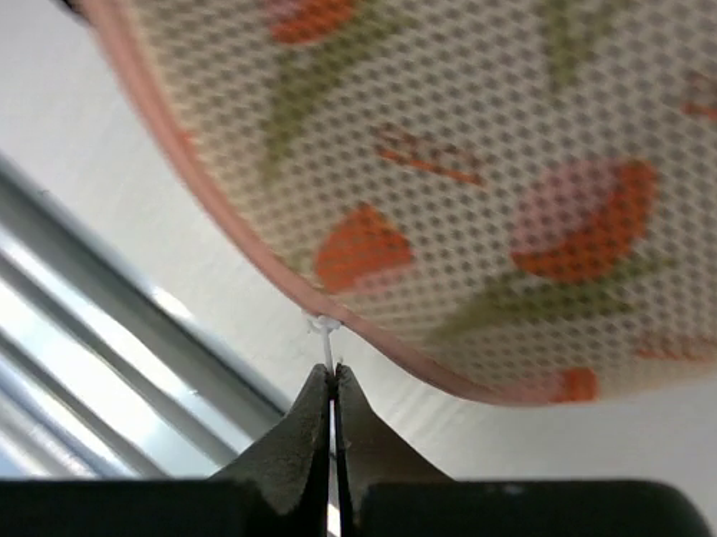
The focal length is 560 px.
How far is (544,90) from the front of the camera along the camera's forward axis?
0.108 m

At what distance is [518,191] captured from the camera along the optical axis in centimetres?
11.2

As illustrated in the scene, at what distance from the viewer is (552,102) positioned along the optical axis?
10.8 cm

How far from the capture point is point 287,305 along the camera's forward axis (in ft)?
0.592

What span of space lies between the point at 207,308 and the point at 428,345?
93 mm

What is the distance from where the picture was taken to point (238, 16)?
107mm

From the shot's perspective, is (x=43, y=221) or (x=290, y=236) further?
(x=43, y=221)

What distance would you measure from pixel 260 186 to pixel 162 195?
0.263 feet

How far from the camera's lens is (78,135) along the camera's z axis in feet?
0.609

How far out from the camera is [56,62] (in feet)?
0.595

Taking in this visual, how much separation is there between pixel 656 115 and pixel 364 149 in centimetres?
5.4

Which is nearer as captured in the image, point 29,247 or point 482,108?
point 482,108

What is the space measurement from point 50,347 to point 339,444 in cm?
16.2

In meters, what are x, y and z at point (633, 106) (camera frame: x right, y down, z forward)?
(0.051, -0.030, 0.107)

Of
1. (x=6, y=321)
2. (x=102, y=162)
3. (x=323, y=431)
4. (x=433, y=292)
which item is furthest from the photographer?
(x=6, y=321)

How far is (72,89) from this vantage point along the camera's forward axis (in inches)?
7.18

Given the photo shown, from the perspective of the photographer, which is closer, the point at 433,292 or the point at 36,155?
the point at 433,292

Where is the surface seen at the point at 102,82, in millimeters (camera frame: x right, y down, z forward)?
(-82, -60, 179)

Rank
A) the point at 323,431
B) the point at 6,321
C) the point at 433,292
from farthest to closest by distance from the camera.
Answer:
the point at 6,321
the point at 433,292
the point at 323,431

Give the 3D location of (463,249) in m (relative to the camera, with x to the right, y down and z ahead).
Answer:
(0.021, -0.004, 0.116)

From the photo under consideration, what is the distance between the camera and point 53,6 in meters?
0.177

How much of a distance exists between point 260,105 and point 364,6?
0.089 feet

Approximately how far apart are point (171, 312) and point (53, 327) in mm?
52
